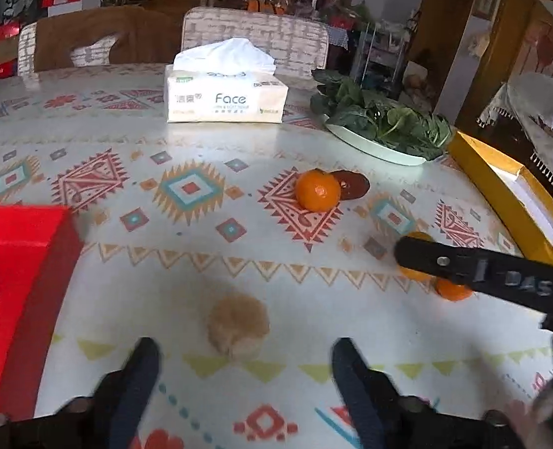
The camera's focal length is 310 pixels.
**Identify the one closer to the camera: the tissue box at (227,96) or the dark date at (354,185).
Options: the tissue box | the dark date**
the dark date

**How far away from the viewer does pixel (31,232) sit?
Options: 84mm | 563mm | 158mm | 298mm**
158mm

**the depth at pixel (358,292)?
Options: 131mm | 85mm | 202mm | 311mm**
202mm

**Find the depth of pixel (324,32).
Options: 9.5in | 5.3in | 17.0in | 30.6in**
30.6in

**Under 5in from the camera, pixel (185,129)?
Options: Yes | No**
No

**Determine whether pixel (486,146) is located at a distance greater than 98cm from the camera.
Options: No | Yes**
No

